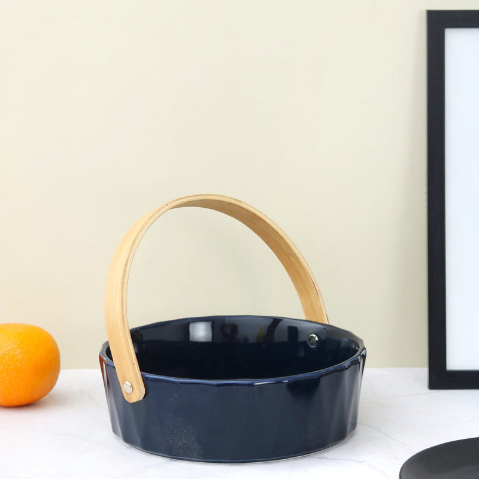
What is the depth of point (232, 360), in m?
1.04
